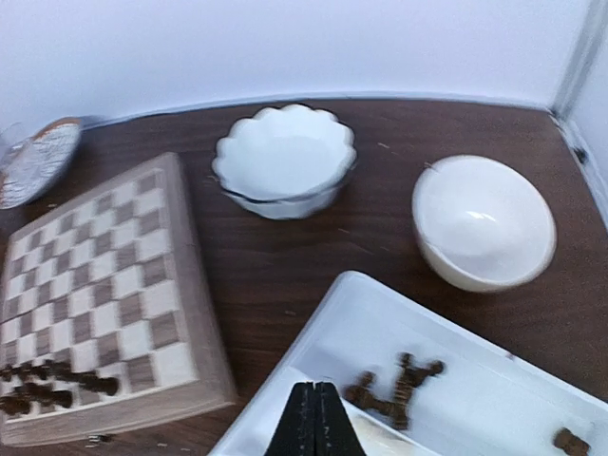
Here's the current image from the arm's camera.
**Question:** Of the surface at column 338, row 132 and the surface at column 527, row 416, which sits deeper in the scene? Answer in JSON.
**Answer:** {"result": "surface at column 338, row 132"}

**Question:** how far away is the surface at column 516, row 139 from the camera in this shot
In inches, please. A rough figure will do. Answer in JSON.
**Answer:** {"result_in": 14}

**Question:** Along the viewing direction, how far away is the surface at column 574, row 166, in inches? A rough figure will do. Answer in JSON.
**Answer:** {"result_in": 12}

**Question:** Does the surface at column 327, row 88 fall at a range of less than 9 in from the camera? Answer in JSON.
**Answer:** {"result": false}

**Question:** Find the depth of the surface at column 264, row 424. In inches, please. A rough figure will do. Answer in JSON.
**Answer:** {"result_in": 8}

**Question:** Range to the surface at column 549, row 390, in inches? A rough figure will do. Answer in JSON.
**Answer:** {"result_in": 7}

